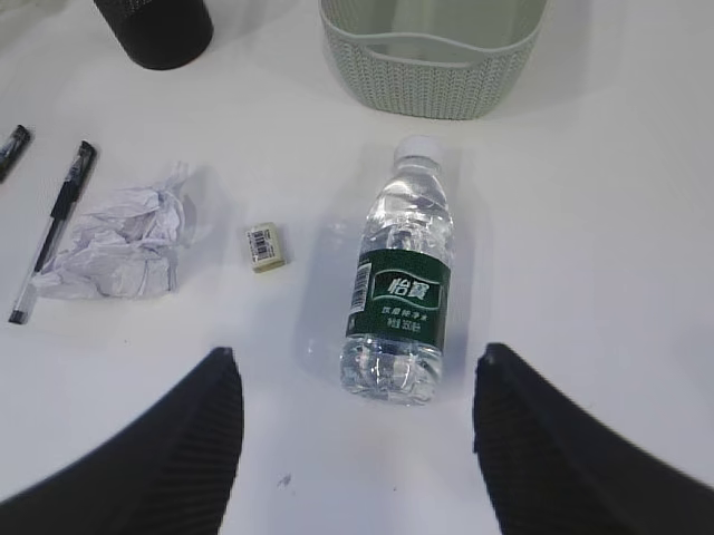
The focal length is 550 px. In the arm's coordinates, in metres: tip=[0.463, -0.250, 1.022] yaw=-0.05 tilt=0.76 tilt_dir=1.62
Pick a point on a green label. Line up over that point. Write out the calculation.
Green label: pixel (402, 280)
Spot straight below the gripper: (383, 406)
Error right in the image ≈ 0.015 m
Error up in the image ≈ 0.069 m
Image right, in the arm's axes = (cos(yaw), sin(yaw)) = (cos(-0.05), sin(-0.05)) = (0.999, -0.050)
Image up, in the arm's axes = (-sin(yaw), cos(yaw)) = (0.050, 0.999)
Move = error right * image right + error up * image up = 0.015 * (0.999, -0.050) + 0.069 * (0.050, 0.999) = (0.018, 0.068) m
New position = tip + move = (0.463, -0.250) + (0.018, 0.068) = (0.481, -0.182) m
Length of the move = sqrt(0.018^2 + 0.068^2) = 0.070 m
Already lined up (within 0.02 m)? 0.070 >= 0.02, so no
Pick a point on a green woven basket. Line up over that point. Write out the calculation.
Green woven basket: pixel (430, 61)
Spot straight below the gripper: (383, 406)
Error right in the image ≈ 0.037 m
Error up in the image ≈ 0.212 m
Image right, in the arm's axes = (cos(yaw), sin(yaw)) = (cos(-0.05), sin(-0.05)) = (0.999, -0.050)
Image up, in the arm's axes = (-sin(yaw), cos(yaw)) = (0.050, 0.999)
Move = error right * image right + error up * image up = 0.037 * (0.999, -0.050) + 0.212 * (0.050, 0.999) = (0.048, 0.210) m
New position = tip + move = (0.463, -0.250) + (0.048, 0.210) = (0.511, -0.040) m
Length of the move = sqrt(0.048^2 + 0.210^2) = 0.215 m
Already lined up (within 0.02 m)? 0.215 >= 0.02, so no
